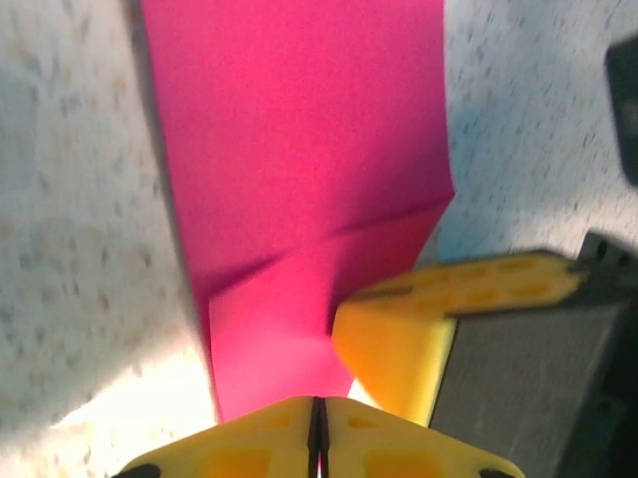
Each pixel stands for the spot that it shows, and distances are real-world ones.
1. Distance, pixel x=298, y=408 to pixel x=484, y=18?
Best guess: 14.2 centimeters.
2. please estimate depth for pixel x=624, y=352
I'd estimate 9.9 centimeters.
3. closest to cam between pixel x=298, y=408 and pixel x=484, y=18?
Closer: pixel x=298, y=408
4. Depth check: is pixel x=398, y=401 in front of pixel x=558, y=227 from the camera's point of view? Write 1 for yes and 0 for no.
1
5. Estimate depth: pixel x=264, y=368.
12.3 centimeters.
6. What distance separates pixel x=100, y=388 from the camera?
9.7 centimeters, roughly.
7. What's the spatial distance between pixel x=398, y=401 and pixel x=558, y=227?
I'd say 15.0 centimeters.
